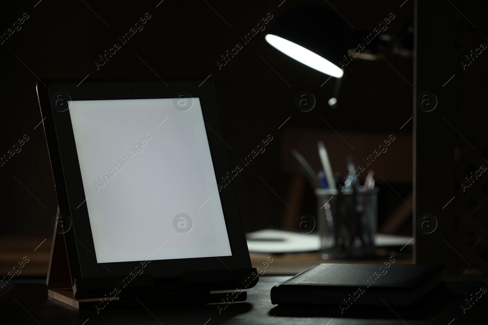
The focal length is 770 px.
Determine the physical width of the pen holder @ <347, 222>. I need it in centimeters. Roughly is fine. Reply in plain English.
Side to side, the width of the pen holder @ <347, 222> is about 9 centimeters.
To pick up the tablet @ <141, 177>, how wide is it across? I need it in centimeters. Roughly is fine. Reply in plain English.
The width of the tablet @ <141, 177> is 19 centimeters.
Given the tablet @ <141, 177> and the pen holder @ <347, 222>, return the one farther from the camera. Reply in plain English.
Given the tablet @ <141, 177> and the pen holder @ <347, 222>, the farther one from the lens is the pen holder.
